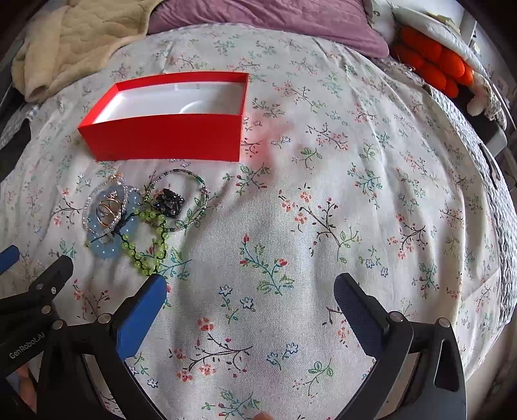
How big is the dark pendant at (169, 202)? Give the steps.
True size ≈ 2.1 cm
Endpoints: (163, 214), (175, 192)
Size in pixels = √((175 − 163)² + (214 − 192)²) = 25 px
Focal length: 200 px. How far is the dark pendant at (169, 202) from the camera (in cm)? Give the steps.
Depth = focal length × true size ÷ size in pixels = 200 × 2.1 ÷ 25 = 16.8 cm
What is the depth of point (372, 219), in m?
0.171
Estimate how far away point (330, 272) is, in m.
0.146
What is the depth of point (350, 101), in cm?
25.1
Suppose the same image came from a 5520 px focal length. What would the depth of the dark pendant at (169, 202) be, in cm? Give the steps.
Depth = focal length × true size ÷ size in pixels = 5520 × 2.1 ÷ 25 = 463.7 cm
